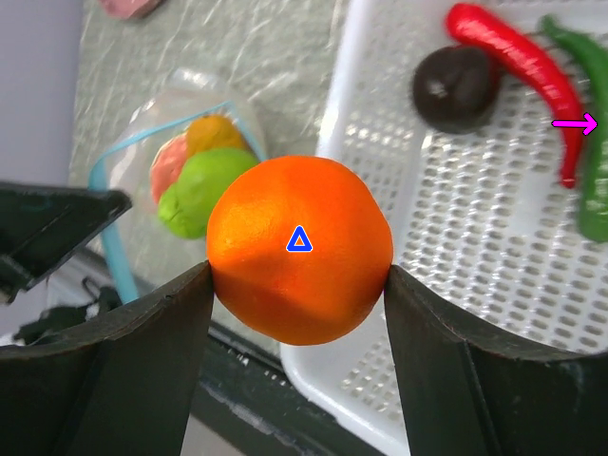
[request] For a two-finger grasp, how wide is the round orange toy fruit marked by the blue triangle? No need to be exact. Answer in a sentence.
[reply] I'd estimate 0.07 m.
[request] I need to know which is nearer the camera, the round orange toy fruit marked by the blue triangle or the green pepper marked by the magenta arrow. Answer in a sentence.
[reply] The round orange toy fruit is nearer the lens.
